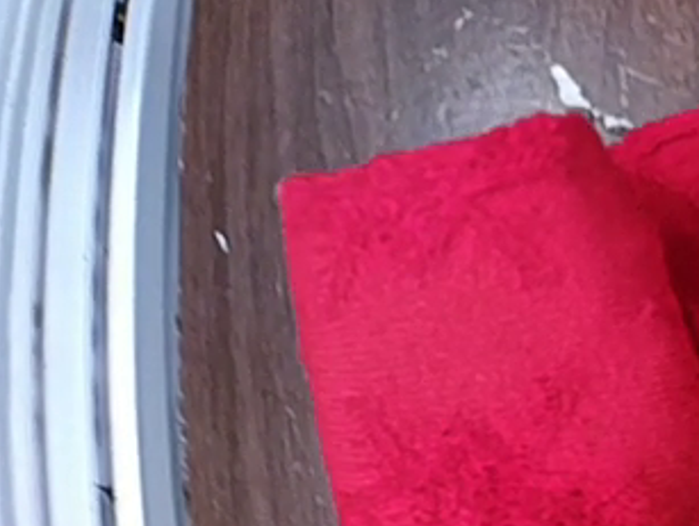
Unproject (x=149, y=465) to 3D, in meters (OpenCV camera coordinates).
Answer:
(-0.045, 0.044, 0.165)

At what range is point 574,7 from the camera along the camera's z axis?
11.5cm

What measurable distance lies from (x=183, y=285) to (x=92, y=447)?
0.163 feet

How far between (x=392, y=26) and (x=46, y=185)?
11.6 centimetres

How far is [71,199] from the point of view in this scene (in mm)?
195

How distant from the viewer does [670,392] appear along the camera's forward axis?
0.069 meters

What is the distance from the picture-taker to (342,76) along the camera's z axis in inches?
5.62

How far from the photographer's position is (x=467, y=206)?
0.072 m

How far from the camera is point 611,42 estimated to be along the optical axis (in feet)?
0.362

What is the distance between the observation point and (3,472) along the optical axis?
0.200 m

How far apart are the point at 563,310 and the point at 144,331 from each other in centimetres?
12.1

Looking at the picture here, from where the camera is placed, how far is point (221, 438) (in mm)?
150

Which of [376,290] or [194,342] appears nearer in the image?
[376,290]

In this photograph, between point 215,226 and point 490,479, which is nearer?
point 490,479

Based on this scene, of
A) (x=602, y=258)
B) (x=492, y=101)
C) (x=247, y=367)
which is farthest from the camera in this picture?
(x=247, y=367)

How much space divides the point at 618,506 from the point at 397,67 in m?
0.091

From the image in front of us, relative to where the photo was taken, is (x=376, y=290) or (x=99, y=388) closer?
(x=376, y=290)

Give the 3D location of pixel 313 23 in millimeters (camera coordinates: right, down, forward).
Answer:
(-8, -47, 150)

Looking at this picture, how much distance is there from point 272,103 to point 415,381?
0.094 metres

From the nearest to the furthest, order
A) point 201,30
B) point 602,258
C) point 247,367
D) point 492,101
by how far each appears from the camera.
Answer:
point 602,258 → point 492,101 → point 247,367 → point 201,30

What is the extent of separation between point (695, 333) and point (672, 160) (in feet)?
0.077

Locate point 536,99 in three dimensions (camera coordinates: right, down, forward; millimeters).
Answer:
(29, -26, 117)

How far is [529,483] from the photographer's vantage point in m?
0.069
